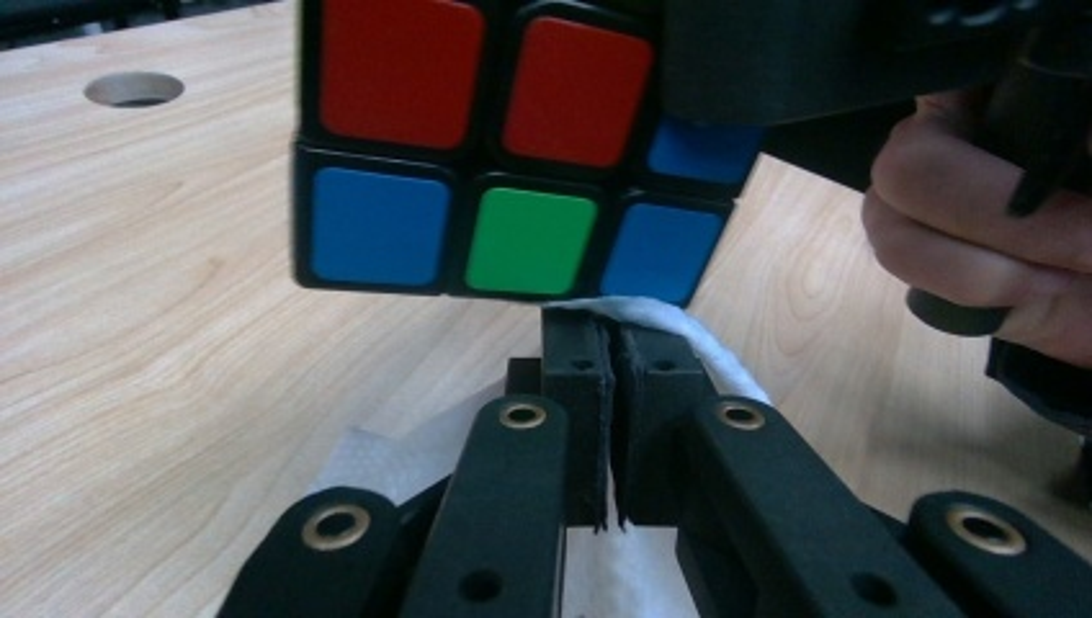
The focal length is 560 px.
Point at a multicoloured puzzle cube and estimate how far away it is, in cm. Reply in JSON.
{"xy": [506, 178], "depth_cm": 5.7}
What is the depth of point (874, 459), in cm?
21.8
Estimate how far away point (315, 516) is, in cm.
6.6
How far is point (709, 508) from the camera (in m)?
0.079
